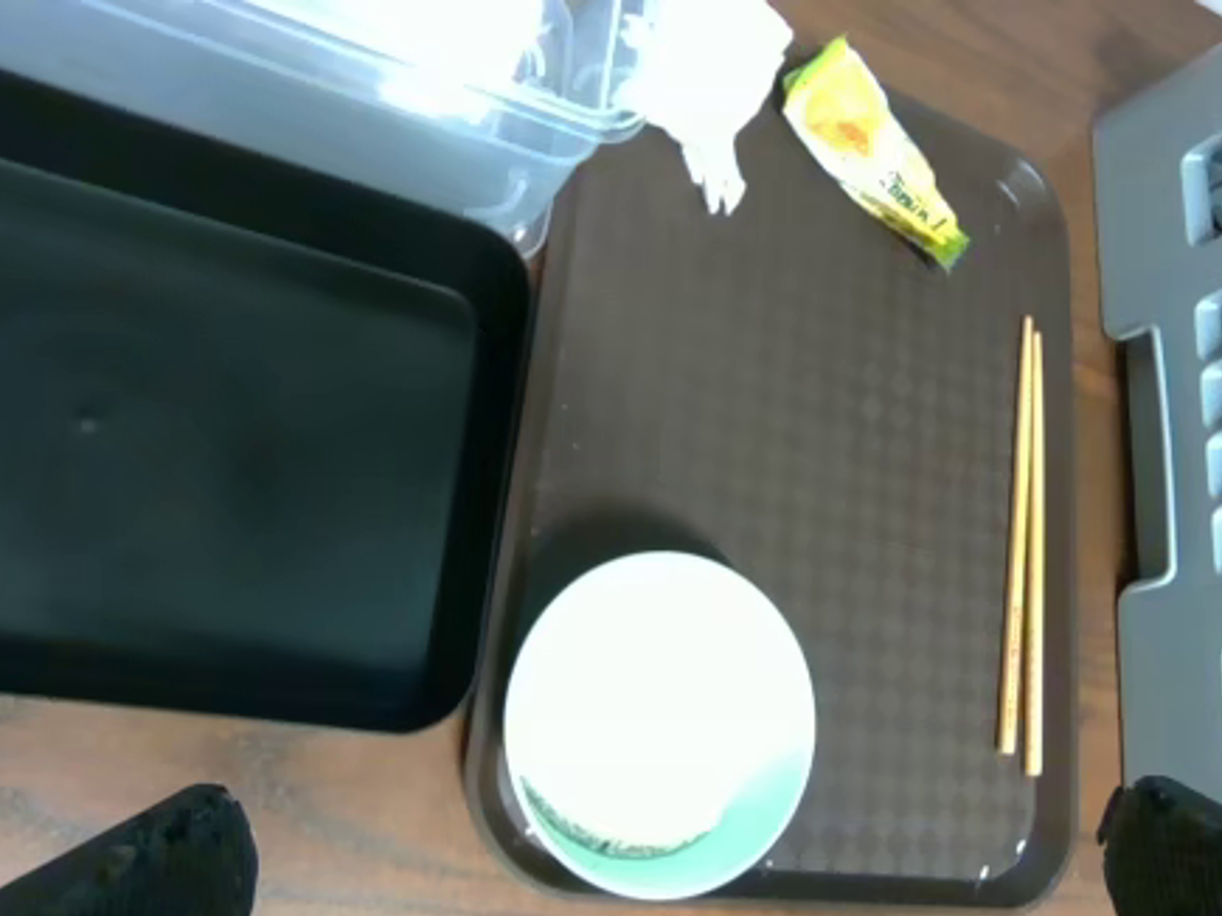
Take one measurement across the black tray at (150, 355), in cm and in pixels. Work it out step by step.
Real size ≈ 18.9 cm
Opposite edges: (96, 699), (152, 125)
Apparent size = √((152 - 96)² + (699 - 125)²) = 577 px
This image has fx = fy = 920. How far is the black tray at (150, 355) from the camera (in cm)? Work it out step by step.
Distance from the camera = focal length · real size / apparent size = 920 · 18.9 / 577 = 30.1 cm
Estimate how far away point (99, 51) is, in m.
0.282
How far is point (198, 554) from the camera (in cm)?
30.9
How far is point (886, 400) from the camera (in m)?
0.455
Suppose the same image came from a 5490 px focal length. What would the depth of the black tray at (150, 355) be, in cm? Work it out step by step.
Distance from the camera = focal length · real size / apparent size = 5490 · 18.9 / 577 = 179.8 cm
